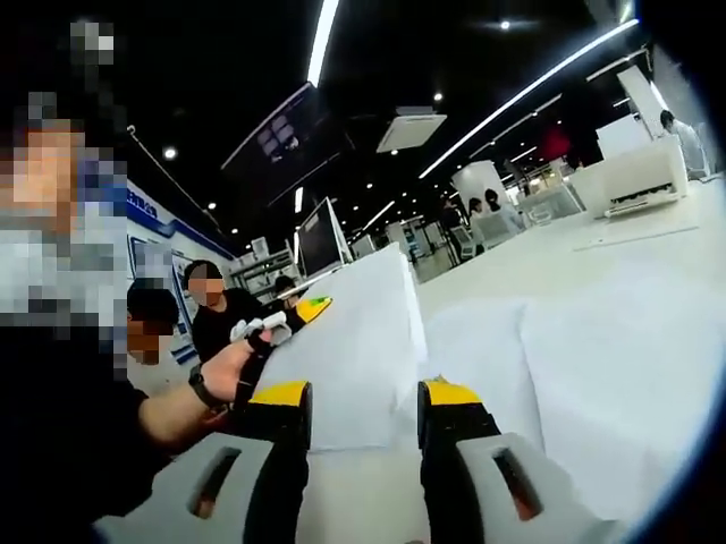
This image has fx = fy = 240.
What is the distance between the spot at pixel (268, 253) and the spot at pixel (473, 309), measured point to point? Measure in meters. 4.689 m
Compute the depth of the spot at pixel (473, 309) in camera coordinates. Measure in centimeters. 32.0 cm
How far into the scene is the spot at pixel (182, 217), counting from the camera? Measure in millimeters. 2603 mm
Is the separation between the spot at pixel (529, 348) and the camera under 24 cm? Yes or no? yes
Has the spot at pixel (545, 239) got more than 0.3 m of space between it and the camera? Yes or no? yes
